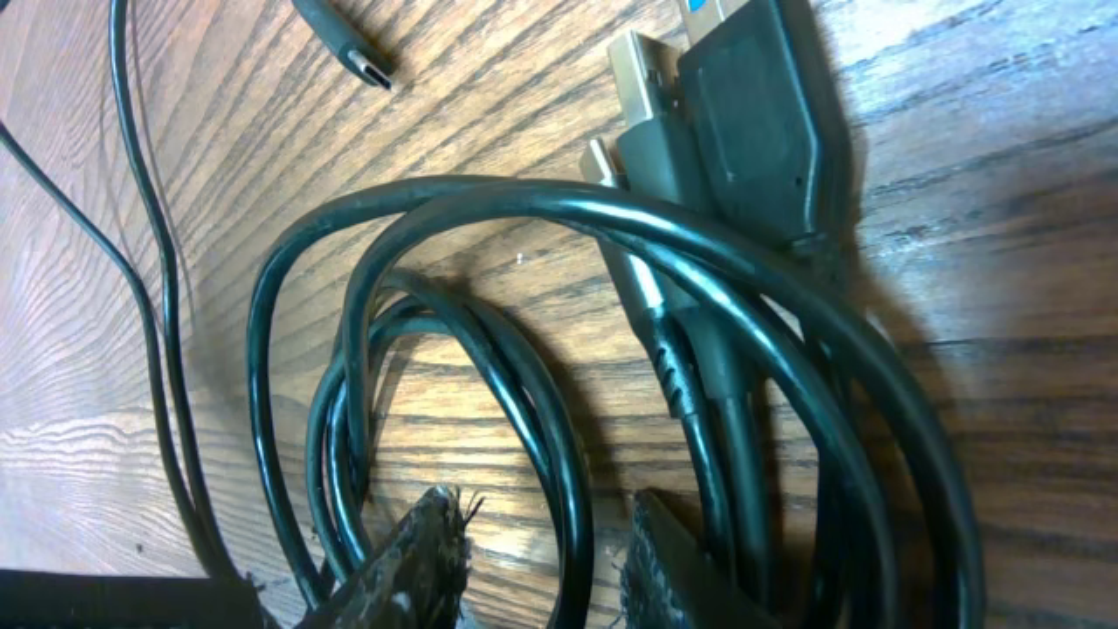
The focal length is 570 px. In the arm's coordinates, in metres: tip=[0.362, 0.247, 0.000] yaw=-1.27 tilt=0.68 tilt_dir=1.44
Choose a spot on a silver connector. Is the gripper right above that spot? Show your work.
Silver connector: at (641, 58)
Spot straight below the gripper: (562, 512)
Offset right in the image: about 0.012 m
Offset up in the image: about 0.072 m
Image right, in the arm's axes = (cos(yaw), sin(yaw)) = (cos(-1.27), sin(-1.27)) = (0.296, -0.955)
Image up, in the arm's axes = (-sin(yaw), cos(yaw)) = (0.955, 0.296)
Move = offset right * image right + offset up * image up = 0.012 * (0.296, -0.955) + 0.072 * (0.955, 0.296) = (0.072, 0.010) m
New position = tip + move = (0.362, 0.247) + (0.072, 0.010) = (0.434, 0.257) m
Distance to move = sqrt(0.072^2 + 0.010^2) = 0.073 m
Lined up (within 0.02 m)? 0.073 >= 0.02, so no
